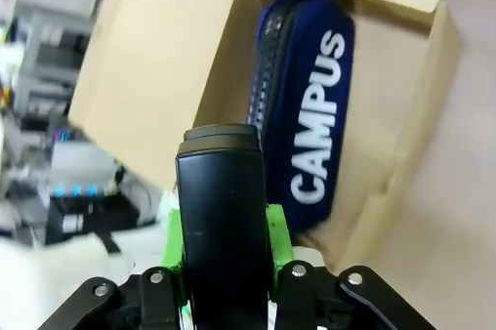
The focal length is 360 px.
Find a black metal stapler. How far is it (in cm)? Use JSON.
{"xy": [223, 184], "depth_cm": 11.2}
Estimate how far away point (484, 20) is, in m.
0.216
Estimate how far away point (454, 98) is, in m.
0.239
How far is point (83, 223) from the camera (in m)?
1.868
